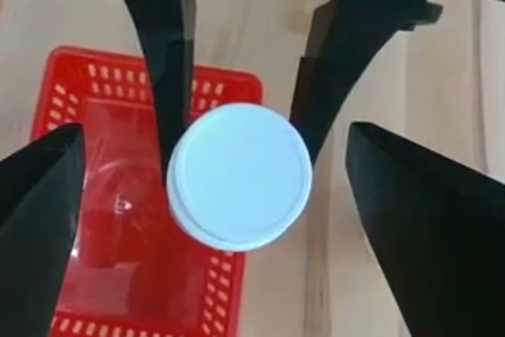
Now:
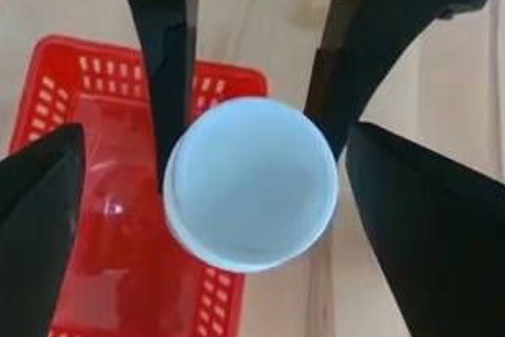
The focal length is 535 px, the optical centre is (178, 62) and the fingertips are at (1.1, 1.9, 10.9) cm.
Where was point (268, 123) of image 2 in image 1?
[255, 128]
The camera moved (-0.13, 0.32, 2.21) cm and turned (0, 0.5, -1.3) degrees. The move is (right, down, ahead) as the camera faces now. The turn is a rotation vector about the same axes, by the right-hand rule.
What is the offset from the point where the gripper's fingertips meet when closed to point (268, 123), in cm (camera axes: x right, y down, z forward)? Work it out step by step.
Match in image 1: (255, 128)
Lens distortion: small
Without the rotation = (255, 128) rotated by (0, -0.5, 1.3) degrees = (249, 130)
Parallax in x = 249 − 268 = -19 px
Pixels from centre = 249 − 178 = 71 px
Depth = (focal length × move right − pixels from centre × move ahead) / parallax = (535 × (-0.13) − 71 × 2.21) / (-19) = (-69.55 − 156.91) / (-19) = -226.46 / (-19) = 11.9 cm
Right of the camera = (x − centre x) × depth / focal length = (268 − 178) × 11.9 / 535 = 2.0 cm
Down from the camera = (y − centre y) × depth / focal length = (123 − 62) × 11.9 / 535 = 1.4 cm
Offset = (right, down, depth) − fingertips = (2.0, 1.4, 11.9) − (1.1, 1.9, 10.9) = (0.9, -0.5, 1.0) cm
Between the fingers? maybe
